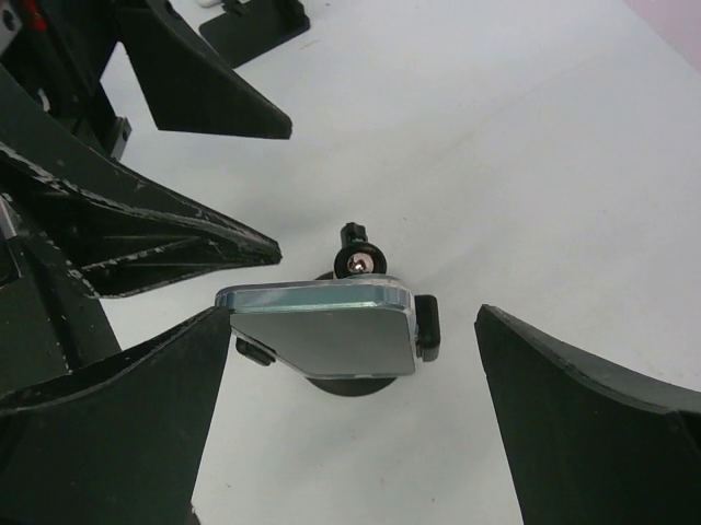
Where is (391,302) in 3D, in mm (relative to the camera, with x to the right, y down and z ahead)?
(13, 13, 157)

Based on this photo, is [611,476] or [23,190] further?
[23,190]

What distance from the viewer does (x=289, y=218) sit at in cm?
42.1

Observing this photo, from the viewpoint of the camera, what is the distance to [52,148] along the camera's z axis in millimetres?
134

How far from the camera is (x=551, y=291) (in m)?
0.41

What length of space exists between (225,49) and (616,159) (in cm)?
44.8

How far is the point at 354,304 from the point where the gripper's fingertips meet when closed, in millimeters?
7

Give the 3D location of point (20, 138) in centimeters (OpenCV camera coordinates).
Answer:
(-9.9, -3.8, 12.6)

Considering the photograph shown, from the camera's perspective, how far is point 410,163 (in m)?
0.45

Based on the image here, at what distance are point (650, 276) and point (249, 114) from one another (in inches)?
15.90

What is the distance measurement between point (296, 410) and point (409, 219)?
0.21 metres

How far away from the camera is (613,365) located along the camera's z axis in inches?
3.55

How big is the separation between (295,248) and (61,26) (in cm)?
26.4

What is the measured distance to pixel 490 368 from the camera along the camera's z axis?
0.14m

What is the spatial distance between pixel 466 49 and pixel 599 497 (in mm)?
529

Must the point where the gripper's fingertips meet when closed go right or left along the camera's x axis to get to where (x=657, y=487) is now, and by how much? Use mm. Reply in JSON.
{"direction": "right", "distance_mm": 46}

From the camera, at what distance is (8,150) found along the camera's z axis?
0.12 m

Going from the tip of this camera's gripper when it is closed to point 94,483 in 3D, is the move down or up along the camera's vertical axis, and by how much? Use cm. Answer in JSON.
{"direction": "down", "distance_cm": 2.2}

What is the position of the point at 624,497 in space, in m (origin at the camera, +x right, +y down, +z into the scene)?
(0.044, 0.038, 0.070)

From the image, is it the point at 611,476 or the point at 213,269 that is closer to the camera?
the point at 611,476

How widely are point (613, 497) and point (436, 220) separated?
0.37 metres

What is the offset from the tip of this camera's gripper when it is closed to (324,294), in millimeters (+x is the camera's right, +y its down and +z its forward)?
(-10, -6, 8)

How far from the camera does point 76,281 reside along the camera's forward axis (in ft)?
0.59

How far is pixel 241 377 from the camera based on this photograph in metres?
0.37

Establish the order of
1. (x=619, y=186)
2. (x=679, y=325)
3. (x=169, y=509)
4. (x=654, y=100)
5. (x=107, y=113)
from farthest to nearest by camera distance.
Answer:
(x=654, y=100), (x=619, y=186), (x=679, y=325), (x=107, y=113), (x=169, y=509)

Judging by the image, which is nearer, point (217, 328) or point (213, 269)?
point (217, 328)

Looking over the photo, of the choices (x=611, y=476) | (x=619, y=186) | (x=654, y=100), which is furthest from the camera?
(x=654, y=100)
